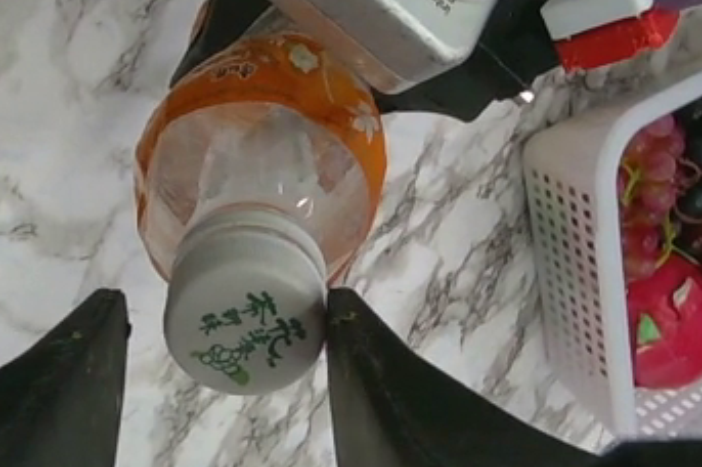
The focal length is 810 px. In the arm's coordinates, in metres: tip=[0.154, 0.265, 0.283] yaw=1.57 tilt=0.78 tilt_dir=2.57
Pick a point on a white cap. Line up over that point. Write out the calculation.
White cap: at (244, 306)
Spot straight below the gripper: (224, 309)
Offset right in the picture ≈ 0.003 m
Offset up in the picture ≈ 0.001 m
Picture right, in the arm's axes = (cos(yaw), sin(yaw)) = (cos(1.57), sin(1.57)) = (0.001, 1.000)
Picture up, in the arm's axes = (-sin(yaw), cos(yaw)) = (-1.000, 0.001)
Move = offset right × picture right + offset up × picture up = 0.003 × (0.001, 1.000) + 0.001 × (-1.000, 0.001) = (-0.001, 0.003) m
New position = tip + move = (0.154, 0.265) + (-0.001, 0.003) = (0.153, 0.268) m
Distance to move = √((-0.001)² + 0.003²) = 0.003 m
Lined up to begin with (within 0.02 m)? 0.003 < 0.02, so yes
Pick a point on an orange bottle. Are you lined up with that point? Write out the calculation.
Orange bottle: at (262, 162)
Spot straight below the gripper: (224, 309)
Offset right in the picture ≈ 0.020 m
Offset up in the picture ≈ 0.022 m
Picture right, in the arm's axes = (cos(yaw), sin(yaw)) = (cos(1.57), sin(1.57)) = (0.001, 1.000)
Picture up, in the arm's axes = (-sin(yaw), cos(yaw)) = (-1.000, 0.001)
Move = offset right × picture right + offset up × picture up = 0.020 × (0.001, 1.000) + 0.022 × (-1.000, 0.001) = (-0.022, 0.020) m
New position = tip + move = (0.154, 0.265) + (-0.022, 0.020) = (0.132, 0.285) m
Distance to move = √((-0.022)² + 0.020²) = 0.030 m
Lined up (within 0.02 m)? 0.030 ≥ 0.02, so no
